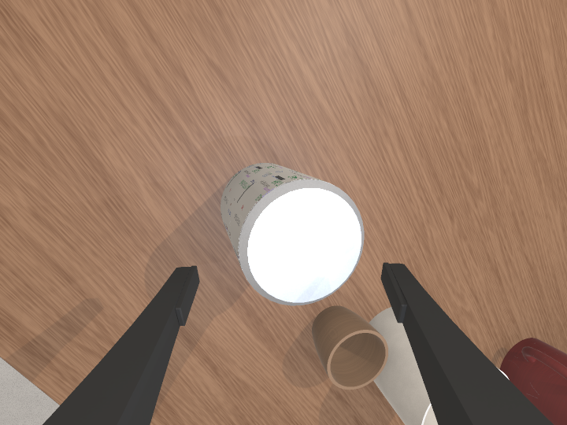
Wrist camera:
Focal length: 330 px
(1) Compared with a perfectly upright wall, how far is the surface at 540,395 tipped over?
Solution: 2°
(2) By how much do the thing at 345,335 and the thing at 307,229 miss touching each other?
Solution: 81mm
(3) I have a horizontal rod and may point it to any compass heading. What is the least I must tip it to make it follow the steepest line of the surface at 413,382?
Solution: 90°
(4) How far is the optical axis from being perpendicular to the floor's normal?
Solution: 69°
